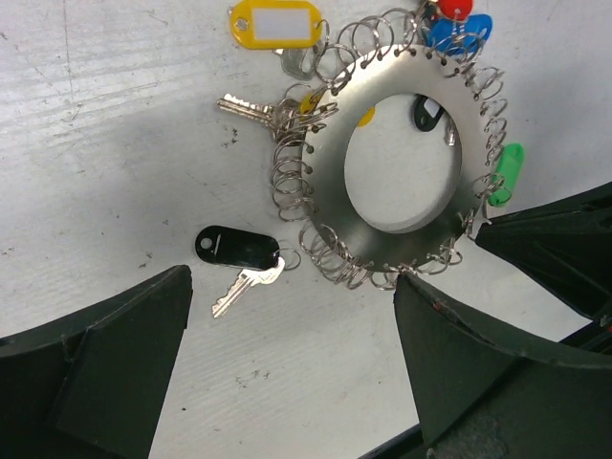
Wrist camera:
With image x growing to the right, if the target is the black-tagged key at (224, 246) and the gripper is at the blue key at (479, 24), is the error (target x minus gripper x) positive or negative?
A) negative
B) positive
Answer: A)
Which horizontal direction in the image must a gripper holding the blue key at (479, 24) go to deliver it to the black-tagged key at (224, 246), right or left?
A) left
B) right
Answer: A)
Which has less clearance from the photo's top edge, the black-tagged key at (224, 246) or the yellow key at (264, 24)?
A) the black-tagged key
B) the yellow key
Answer: B)
